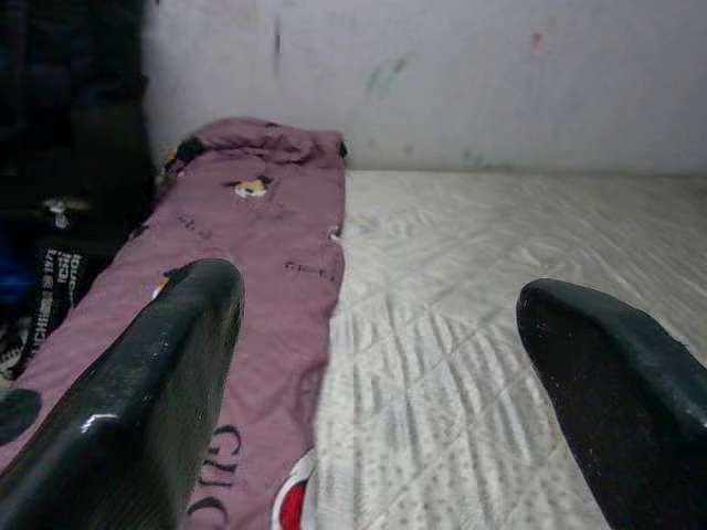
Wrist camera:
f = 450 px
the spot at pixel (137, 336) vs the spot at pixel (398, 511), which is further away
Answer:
The spot at pixel (398, 511)
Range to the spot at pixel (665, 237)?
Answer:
1070 mm
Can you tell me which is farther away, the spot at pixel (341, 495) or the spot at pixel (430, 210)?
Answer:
The spot at pixel (430, 210)
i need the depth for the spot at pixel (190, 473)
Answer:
76 mm
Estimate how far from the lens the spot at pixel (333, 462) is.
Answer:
526 mm
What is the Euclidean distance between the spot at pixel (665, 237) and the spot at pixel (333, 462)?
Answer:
990 mm
